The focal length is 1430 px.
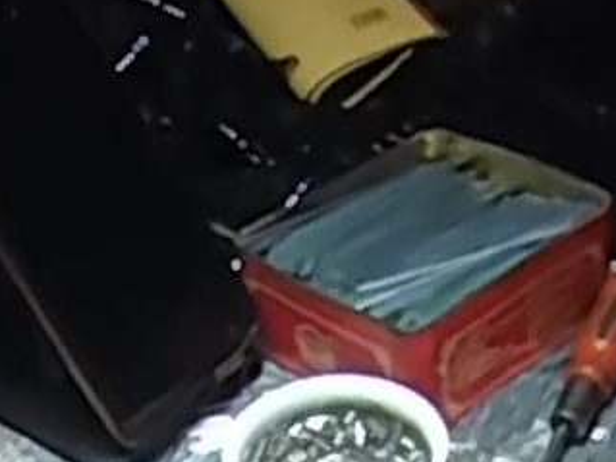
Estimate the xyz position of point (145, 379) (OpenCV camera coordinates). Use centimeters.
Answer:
(-5.8, 5.3, 51.4)

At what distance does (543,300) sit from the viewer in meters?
0.54

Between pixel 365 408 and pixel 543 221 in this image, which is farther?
pixel 543 221

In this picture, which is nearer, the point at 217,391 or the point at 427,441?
the point at 427,441

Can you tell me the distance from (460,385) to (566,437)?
41mm

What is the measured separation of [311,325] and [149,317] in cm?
6.0

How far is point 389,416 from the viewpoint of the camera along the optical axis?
19.59 inches

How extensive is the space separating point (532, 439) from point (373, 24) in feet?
0.92

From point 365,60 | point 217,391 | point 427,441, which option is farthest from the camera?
point 365,60

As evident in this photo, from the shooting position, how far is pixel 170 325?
0.52m

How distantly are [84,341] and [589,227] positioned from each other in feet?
0.65

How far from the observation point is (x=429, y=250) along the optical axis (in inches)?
21.75

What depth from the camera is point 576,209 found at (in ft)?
1.85

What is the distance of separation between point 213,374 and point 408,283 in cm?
8.0

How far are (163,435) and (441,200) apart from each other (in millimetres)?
160

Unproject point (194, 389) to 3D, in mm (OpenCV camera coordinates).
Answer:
(-42, 58, 529)

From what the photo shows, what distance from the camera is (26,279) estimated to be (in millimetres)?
484

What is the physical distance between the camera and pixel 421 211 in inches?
22.95

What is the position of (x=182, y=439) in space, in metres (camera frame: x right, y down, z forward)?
(-0.046, 0.076, 0.526)

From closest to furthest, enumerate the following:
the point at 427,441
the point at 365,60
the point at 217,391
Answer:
the point at 427,441 → the point at 217,391 → the point at 365,60

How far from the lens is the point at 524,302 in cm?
53.2

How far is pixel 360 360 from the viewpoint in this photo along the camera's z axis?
1.692 ft

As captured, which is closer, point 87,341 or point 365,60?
point 87,341
